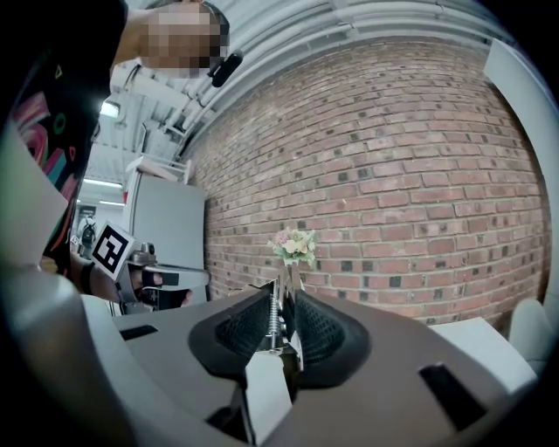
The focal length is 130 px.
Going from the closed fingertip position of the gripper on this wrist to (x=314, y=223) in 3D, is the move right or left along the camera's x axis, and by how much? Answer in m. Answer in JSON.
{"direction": "right", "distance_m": 0.148}

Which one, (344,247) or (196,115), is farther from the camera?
(196,115)

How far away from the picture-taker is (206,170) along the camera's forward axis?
120.5 cm

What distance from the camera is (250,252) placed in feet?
2.503

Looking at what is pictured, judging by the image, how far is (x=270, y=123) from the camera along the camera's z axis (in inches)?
29.84

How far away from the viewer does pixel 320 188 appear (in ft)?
1.825

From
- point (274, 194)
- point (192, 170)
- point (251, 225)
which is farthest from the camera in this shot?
point (192, 170)

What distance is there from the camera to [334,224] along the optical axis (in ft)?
1.689

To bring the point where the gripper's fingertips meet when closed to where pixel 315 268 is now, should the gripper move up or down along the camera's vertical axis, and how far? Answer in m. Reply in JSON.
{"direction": "down", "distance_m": 0.130}

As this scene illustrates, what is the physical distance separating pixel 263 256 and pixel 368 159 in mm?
682

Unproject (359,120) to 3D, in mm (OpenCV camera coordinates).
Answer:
(360, -489, 462)

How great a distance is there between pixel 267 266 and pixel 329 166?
22.93 inches

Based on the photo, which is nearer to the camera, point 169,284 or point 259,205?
point 169,284

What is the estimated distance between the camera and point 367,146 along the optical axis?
0.450 m

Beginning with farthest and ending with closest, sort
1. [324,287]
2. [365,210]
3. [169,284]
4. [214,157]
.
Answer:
[214,157], [324,287], [365,210], [169,284]

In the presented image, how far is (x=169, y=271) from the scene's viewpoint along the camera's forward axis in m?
0.158

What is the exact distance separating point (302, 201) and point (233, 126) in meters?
1.070

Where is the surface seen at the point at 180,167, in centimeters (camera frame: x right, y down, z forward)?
(-125.0, -72.9, 131.0)

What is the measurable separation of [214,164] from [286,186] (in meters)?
0.899

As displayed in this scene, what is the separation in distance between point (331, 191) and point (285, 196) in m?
0.230

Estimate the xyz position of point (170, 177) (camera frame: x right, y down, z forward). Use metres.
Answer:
(-0.842, -0.369, 0.793)

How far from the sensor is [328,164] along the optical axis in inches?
21.25

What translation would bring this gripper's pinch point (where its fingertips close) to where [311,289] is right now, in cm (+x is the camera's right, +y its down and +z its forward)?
(13.9, 22.9, 44.0)

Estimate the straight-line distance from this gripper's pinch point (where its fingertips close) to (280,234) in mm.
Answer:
381

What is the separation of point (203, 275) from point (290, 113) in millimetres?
939

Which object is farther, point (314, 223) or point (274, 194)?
point (274, 194)

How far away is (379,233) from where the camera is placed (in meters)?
0.420
